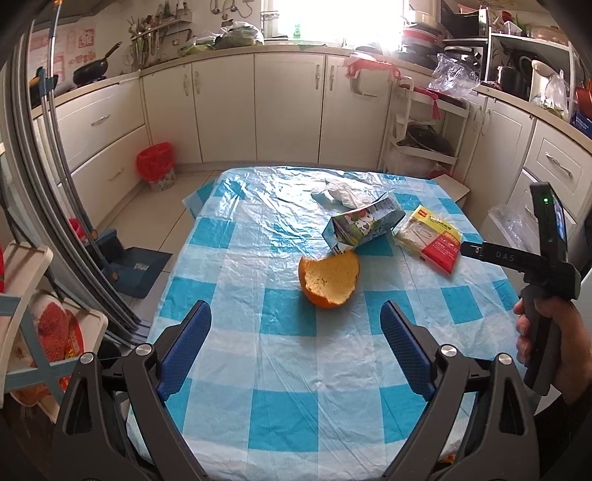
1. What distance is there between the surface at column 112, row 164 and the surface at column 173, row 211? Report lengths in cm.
46.7 centimeters.
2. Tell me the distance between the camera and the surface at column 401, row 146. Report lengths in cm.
94.2 centimeters.
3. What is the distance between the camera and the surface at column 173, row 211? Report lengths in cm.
105.5 centimeters.
